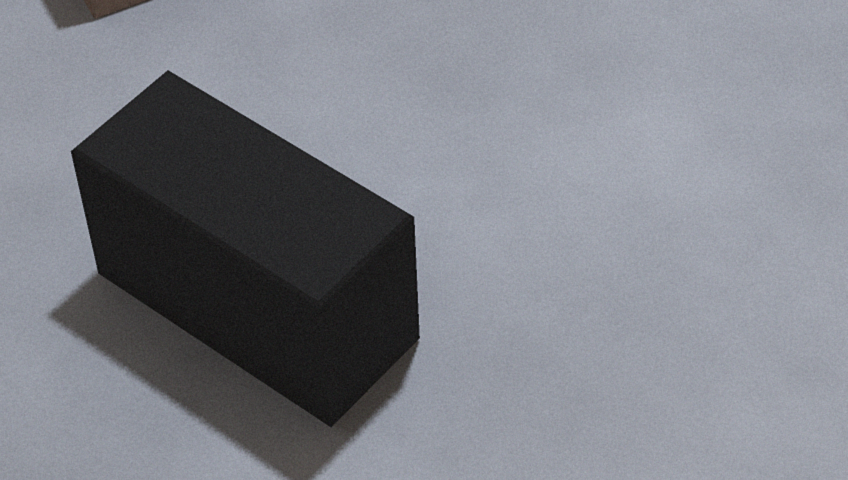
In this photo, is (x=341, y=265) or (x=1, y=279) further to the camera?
(x=1, y=279)

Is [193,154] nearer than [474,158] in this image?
Yes

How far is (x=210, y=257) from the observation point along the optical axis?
0.414m

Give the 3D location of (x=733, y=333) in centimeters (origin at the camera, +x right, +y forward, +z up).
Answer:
(6.3, 44.0, -1.9)

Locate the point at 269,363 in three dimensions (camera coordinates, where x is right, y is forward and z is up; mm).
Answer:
(-31, 427, -24)

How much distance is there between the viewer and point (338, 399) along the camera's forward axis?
42.3cm

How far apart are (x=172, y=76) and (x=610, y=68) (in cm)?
10.8

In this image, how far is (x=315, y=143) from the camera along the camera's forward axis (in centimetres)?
47.7

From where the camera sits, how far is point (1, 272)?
17.94 inches

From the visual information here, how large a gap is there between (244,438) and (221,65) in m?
0.104

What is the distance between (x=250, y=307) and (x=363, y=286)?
0.078 ft

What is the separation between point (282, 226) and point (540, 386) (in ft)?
0.210

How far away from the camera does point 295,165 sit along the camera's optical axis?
41.9cm

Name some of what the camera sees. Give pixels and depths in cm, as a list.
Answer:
- box [251, 245]: 40.7 cm

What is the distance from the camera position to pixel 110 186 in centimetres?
42.3

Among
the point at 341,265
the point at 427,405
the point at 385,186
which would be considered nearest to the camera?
the point at 341,265

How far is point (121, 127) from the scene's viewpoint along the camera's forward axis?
0.427 m

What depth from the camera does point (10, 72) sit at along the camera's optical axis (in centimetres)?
49.4
